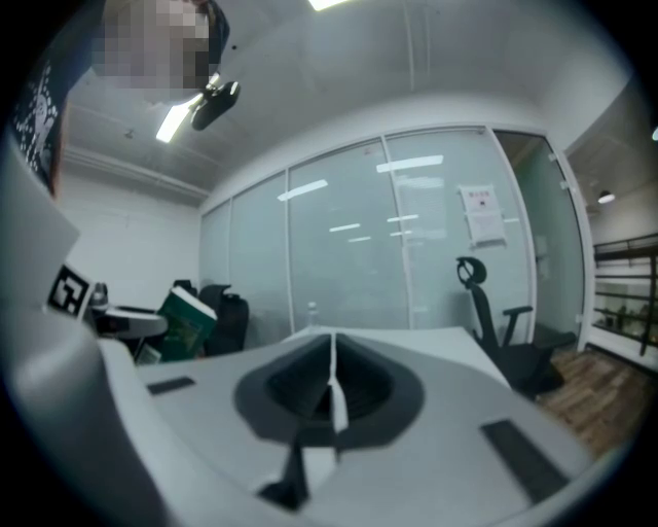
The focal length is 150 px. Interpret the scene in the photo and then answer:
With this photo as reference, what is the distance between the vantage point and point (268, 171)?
1.765 m

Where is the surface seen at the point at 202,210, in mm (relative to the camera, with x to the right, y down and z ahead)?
(-2638, -999, 2475)

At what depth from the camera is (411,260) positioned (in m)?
1.100

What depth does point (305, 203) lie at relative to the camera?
1.494 metres

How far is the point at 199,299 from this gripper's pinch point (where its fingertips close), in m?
1.142

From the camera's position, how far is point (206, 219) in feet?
7.777

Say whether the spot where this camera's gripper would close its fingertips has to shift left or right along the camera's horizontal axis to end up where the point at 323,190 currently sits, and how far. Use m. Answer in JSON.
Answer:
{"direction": "left", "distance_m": 0.091}

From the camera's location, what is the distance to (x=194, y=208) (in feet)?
8.077

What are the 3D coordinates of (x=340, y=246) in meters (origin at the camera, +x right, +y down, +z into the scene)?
(0.064, -0.118, 1.325)

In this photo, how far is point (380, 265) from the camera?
118.6 cm

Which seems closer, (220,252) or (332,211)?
(332,211)

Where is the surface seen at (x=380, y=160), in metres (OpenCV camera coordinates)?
(0.429, -0.906, 1.225)

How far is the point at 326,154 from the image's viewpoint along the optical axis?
56.73 inches

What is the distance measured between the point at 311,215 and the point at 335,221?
27.6 centimetres

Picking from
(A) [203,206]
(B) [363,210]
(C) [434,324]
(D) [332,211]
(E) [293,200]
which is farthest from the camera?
(A) [203,206]

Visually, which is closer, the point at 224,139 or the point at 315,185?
the point at 315,185

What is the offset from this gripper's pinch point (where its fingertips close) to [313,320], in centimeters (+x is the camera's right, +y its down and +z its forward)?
(-9.7, 25.6, 65.0)

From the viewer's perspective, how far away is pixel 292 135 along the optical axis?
5.465 ft

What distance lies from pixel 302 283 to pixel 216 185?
2.640 m

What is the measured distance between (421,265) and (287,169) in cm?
171.1

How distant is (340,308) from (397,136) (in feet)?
5.514

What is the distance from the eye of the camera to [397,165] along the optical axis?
3.837 ft

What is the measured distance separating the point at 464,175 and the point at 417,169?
1.305 feet

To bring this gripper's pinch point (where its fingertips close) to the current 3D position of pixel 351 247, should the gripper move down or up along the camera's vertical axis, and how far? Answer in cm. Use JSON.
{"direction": "up", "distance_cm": 16.0}

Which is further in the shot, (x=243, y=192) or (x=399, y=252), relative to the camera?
(x=243, y=192)

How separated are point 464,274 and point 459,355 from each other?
2.364ft

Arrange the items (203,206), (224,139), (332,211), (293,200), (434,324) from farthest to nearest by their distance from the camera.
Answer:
(203,206), (224,139), (293,200), (332,211), (434,324)
